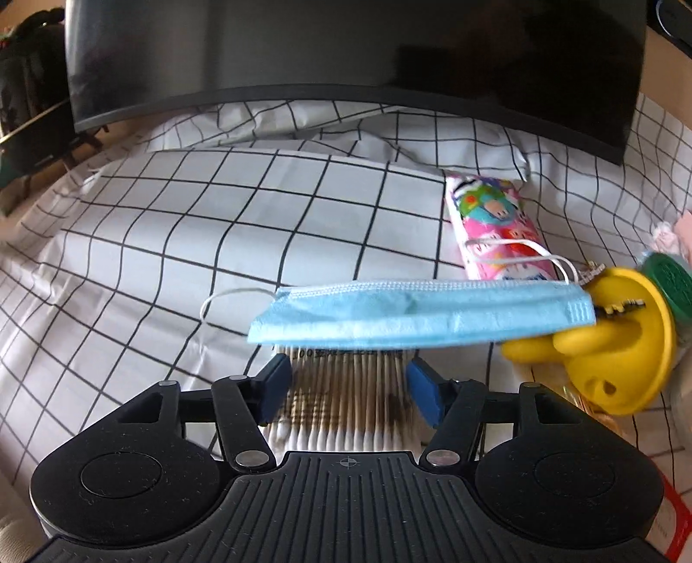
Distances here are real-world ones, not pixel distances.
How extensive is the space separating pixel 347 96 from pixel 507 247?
215 millimetres

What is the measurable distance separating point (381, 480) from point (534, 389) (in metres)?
0.06

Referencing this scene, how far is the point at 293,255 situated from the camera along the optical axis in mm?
201

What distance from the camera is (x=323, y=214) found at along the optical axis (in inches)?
8.68

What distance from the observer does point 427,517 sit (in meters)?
0.04

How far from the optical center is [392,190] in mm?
231

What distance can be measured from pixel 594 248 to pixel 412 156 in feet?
0.76

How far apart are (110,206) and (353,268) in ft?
0.79

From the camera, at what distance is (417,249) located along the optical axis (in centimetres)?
20.2

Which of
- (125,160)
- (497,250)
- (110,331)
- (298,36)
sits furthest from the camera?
(125,160)

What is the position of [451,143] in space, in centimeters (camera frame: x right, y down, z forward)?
(12.1, -16.5, 33.0)

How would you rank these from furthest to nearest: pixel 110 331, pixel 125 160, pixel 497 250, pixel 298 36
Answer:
pixel 125 160 > pixel 298 36 > pixel 110 331 > pixel 497 250

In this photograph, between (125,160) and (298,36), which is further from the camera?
(125,160)

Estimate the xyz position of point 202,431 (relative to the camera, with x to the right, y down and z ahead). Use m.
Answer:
(-0.075, 0.075, 0.143)

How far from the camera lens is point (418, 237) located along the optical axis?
0.21 meters

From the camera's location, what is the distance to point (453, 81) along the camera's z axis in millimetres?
241

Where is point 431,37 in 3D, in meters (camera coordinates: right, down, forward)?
(0.076, -0.222, 0.216)

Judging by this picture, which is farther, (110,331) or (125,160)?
(125,160)

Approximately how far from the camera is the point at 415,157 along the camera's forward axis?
1.097 feet

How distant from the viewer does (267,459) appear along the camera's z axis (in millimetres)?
62

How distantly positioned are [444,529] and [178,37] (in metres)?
0.42

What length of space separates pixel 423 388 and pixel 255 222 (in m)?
0.16

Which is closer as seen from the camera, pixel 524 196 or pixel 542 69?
pixel 542 69
